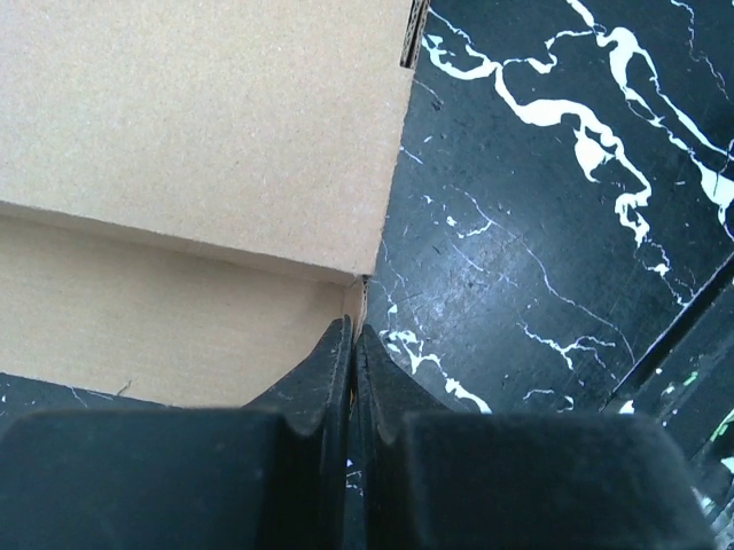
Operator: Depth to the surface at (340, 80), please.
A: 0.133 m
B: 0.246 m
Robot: A
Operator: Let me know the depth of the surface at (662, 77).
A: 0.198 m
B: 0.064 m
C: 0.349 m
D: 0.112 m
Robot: A
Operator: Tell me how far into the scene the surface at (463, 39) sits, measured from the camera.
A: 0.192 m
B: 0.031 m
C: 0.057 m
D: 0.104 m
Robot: A
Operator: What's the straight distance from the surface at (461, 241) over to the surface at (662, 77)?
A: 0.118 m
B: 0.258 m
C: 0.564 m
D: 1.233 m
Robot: A
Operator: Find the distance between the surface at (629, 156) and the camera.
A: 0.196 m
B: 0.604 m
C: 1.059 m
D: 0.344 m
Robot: A
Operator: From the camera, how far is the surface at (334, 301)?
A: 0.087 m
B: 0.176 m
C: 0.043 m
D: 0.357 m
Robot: B
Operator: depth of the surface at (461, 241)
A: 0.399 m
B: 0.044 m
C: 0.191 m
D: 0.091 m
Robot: C
